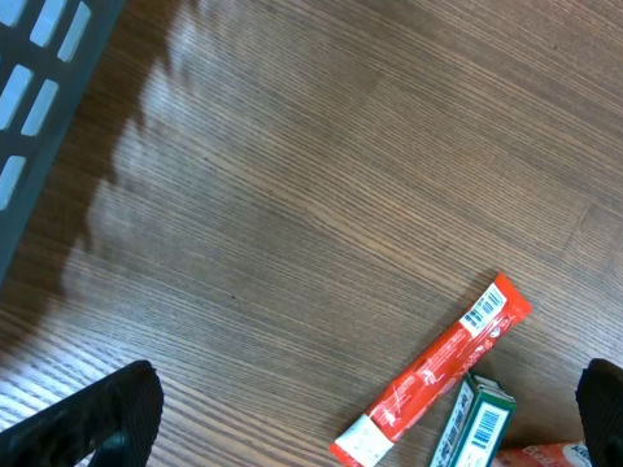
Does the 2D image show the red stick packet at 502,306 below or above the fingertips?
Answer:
The red stick packet at 502,306 appears above the fingertips in the 2D image.
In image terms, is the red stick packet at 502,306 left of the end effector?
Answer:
no
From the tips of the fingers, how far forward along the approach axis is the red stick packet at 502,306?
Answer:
6.0 inches in the pointing direction.
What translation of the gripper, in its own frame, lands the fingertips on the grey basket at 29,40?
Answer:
Head 5.0 inches to the left, 2.7 inches up and 4.0 inches forward.
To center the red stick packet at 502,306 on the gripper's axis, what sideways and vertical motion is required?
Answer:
In the end effector's frame, pointing the fingers straight at the red stick packet at 502,306 calls for a shift of 3.3 inches to the right and 3.5 inches down.
